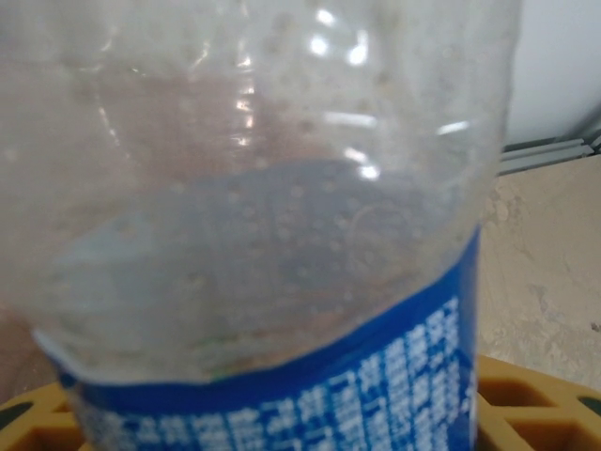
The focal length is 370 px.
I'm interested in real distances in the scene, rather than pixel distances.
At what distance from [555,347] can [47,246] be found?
0.563m

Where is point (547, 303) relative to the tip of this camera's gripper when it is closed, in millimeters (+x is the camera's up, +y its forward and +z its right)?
(-78, 411, 348)

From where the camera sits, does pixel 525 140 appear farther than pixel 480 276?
Yes

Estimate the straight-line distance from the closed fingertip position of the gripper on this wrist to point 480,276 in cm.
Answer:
48.7

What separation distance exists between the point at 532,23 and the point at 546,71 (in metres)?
0.140

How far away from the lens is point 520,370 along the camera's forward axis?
7.1cm

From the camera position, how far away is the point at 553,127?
0.773 meters

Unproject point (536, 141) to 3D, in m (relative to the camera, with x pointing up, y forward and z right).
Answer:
(0.177, 0.786, 0.520)

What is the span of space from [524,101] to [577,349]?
422 millimetres

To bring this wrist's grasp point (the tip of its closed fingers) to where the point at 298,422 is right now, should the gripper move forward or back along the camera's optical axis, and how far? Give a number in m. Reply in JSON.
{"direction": "back", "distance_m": 0.051}

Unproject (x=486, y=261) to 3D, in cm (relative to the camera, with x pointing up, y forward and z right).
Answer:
(-5.6, 52.5, 27.4)

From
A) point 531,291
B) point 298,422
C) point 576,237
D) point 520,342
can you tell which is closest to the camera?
point 298,422

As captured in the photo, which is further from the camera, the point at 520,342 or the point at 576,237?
the point at 576,237

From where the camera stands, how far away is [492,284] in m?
0.504

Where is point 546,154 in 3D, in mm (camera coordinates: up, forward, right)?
(134, 708, 487)

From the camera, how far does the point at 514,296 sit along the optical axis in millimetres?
500

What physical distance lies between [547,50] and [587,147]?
32.4 centimetres

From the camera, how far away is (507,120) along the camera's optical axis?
26.42 inches

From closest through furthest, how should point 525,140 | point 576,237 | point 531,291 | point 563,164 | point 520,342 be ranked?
point 520,342
point 531,291
point 576,237
point 563,164
point 525,140

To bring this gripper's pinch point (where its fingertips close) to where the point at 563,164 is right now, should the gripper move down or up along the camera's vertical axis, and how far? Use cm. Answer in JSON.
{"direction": "up", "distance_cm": 14.5}

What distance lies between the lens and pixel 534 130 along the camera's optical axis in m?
0.753

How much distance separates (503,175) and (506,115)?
11.1cm

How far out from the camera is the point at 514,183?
63.2 cm

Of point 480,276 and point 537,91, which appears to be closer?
point 480,276

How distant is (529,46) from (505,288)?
1.158 ft

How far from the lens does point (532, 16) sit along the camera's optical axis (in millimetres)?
480

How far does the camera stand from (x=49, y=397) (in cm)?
6.8
